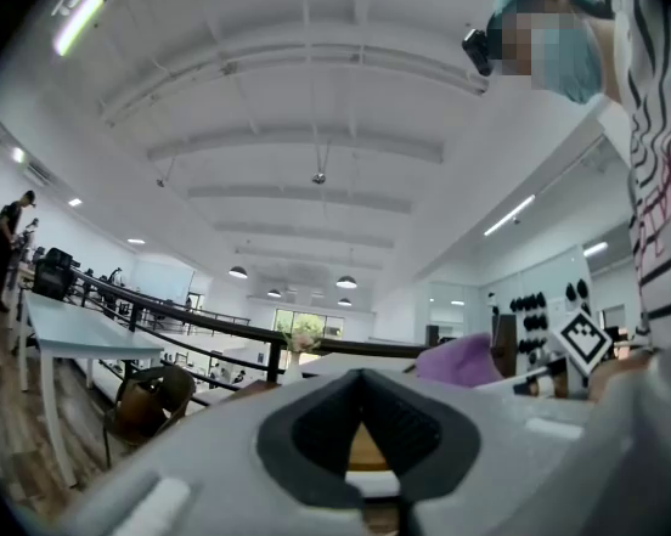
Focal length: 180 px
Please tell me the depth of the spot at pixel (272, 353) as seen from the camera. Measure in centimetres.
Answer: Somewhere near 119.7 centimetres.
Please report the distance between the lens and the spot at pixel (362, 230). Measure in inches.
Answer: About 197.1 inches from the camera.
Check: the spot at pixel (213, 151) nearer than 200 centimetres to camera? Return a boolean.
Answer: false
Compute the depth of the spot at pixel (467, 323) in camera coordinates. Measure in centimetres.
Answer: Somewhere near 368.9 centimetres.
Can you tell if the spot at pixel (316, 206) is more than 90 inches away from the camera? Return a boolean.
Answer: true
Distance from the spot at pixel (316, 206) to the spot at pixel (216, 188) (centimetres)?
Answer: approx 265.7 centimetres
